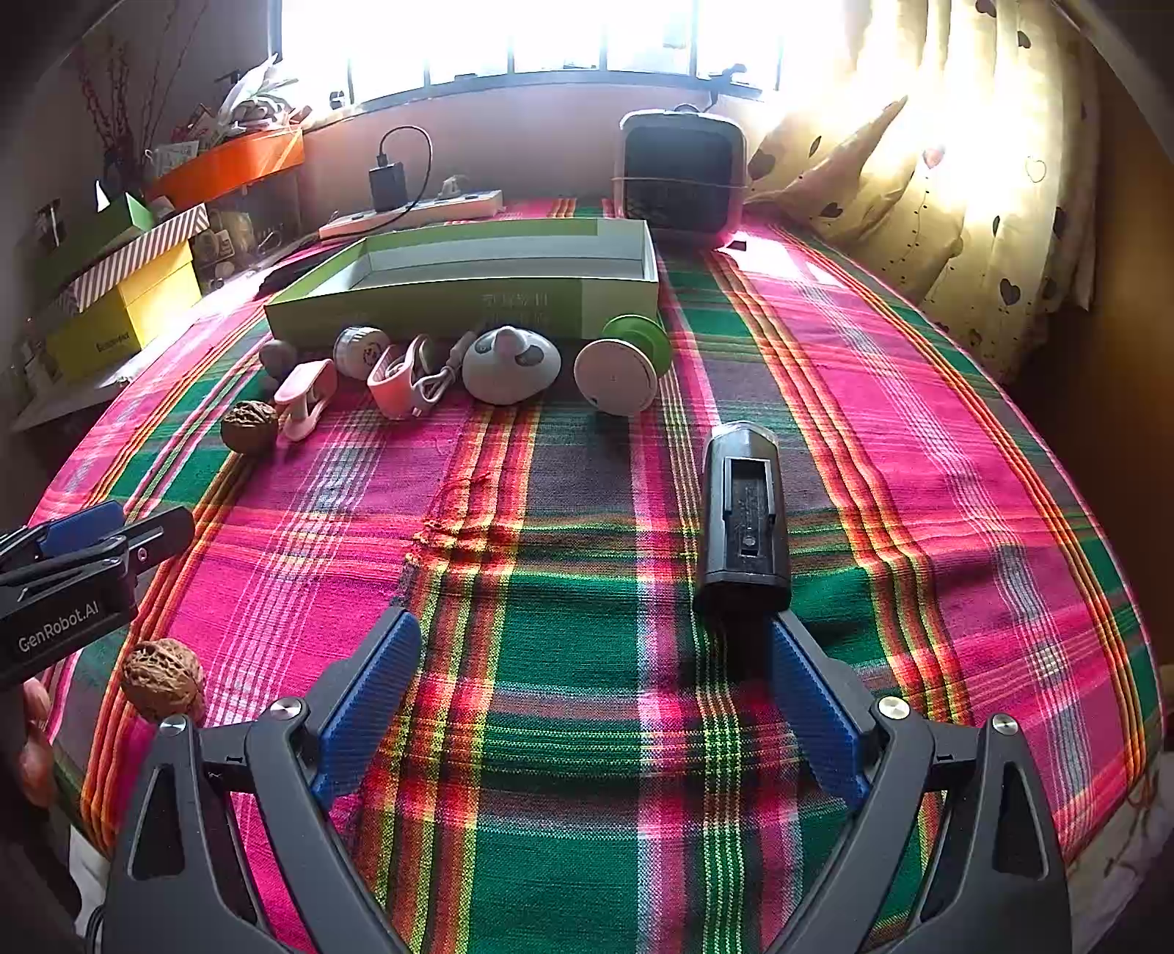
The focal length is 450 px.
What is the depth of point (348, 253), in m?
0.295
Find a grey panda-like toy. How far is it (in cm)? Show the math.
Position in the image: (509, 365)
Endpoints: (464, 386), (551, 343)
Span in the image = √((551 − 464)² + (386 − 343)²) = 97 px
Real span ≈ 4.2 cm
Depth = focal length × real span / span in the image = 450 × 4.2 / 97 = 19.5 cm
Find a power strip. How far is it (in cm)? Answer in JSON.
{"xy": [417, 216], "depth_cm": 47.1}
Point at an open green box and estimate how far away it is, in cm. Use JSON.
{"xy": [469, 294], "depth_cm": 21.0}
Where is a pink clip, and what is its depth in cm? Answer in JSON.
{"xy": [304, 397], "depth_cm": 17.3}
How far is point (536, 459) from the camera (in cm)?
16.6
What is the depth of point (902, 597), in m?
0.118
